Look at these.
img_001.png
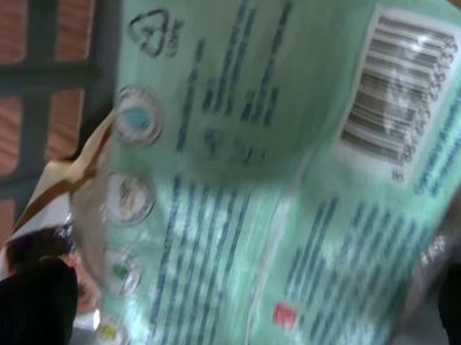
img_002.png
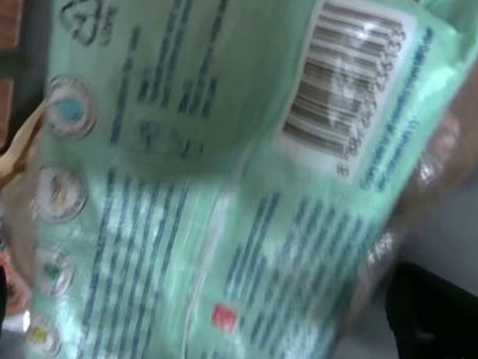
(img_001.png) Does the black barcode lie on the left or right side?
right
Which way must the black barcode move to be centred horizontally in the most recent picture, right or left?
left
